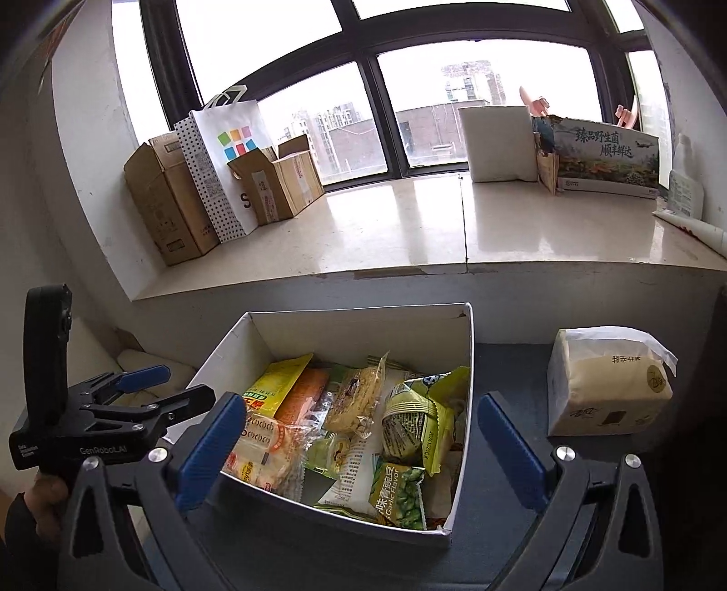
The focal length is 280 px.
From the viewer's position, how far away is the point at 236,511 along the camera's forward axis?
249 mm

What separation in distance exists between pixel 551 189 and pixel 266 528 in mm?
703

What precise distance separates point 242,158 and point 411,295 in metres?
0.578

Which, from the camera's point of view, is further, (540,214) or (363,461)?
(540,214)

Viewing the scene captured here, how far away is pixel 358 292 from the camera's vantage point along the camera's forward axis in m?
0.367

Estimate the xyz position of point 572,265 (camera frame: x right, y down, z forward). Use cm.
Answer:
(24.2, -5.6, 24.5)

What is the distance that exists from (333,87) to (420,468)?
0.939 m

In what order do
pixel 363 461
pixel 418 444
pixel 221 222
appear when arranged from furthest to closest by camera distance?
pixel 221 222 → pixel 363 461 → pixel 418 444

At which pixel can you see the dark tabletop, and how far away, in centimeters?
(509, 364), 31.8 centimeters

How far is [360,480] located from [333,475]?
36 mm

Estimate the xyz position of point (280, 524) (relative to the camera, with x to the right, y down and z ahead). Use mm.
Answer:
(-85, 228, 231)

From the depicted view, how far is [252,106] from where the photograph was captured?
674mm

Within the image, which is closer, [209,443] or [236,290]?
[209,443]

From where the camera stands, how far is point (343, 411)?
257mm

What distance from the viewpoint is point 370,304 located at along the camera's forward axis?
1.219 feet

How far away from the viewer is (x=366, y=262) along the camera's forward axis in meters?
0.358

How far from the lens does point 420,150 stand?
2.353 ft

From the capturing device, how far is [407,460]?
199mm
